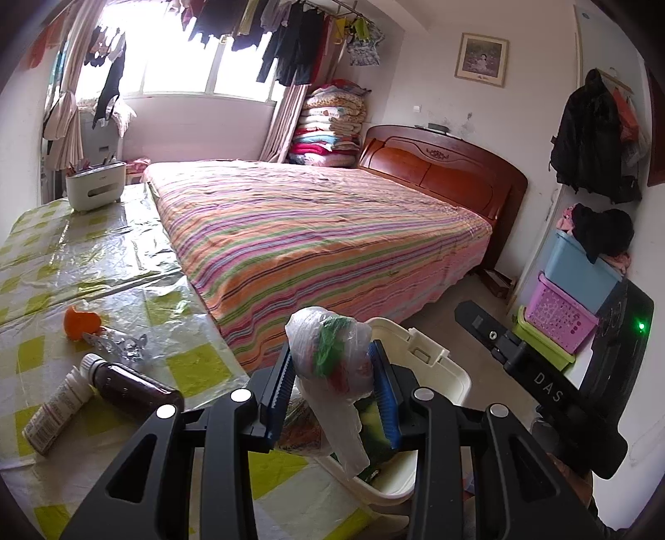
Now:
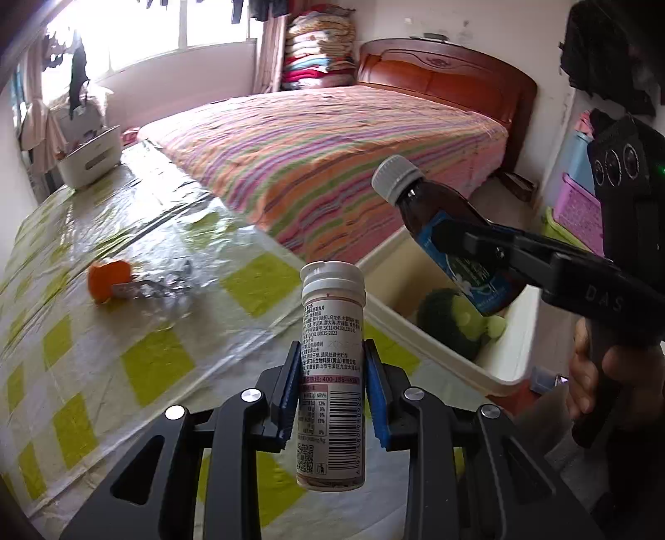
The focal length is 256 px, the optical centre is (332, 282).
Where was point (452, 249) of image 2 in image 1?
moved
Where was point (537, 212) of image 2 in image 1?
[510, 310]
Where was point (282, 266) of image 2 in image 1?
[217, 360]
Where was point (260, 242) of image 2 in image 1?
[206, 332]
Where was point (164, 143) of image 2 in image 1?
[162, 193]
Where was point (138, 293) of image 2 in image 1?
[102, 346]
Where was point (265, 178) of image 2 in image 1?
[231, 266]
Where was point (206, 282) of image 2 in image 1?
[155, 355]
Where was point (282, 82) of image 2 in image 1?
[288, 152]
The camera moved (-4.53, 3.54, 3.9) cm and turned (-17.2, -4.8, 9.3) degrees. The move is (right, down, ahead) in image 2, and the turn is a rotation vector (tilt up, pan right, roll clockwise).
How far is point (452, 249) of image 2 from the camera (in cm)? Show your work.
Match in image 1: it moved, so can't triangulate
Depth by eye: about 12.3 cm
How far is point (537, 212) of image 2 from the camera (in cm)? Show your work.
Match in image 1: (510, 310)
Lens distortion: too large to triangulate
Depth by eye: about 108.3 cm
